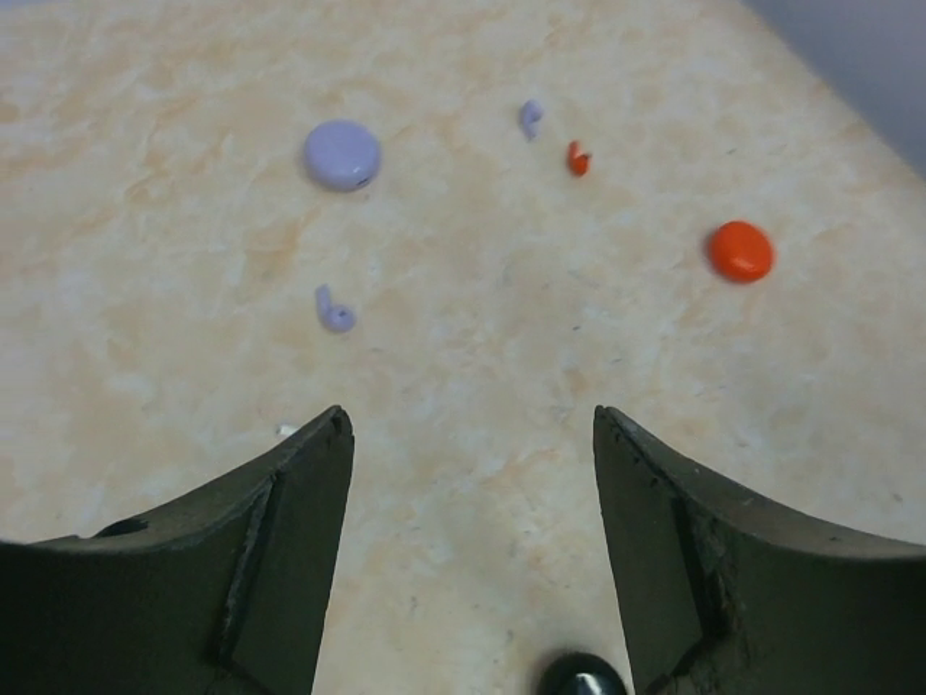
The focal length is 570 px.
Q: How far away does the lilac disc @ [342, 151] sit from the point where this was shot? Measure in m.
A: About 0.370 metres.
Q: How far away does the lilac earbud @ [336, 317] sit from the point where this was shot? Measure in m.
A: About 0.336 metres.
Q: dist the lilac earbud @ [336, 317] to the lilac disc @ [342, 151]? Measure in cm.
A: About 11.7 centimetres.
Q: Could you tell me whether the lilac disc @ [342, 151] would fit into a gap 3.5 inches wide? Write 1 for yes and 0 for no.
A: 1
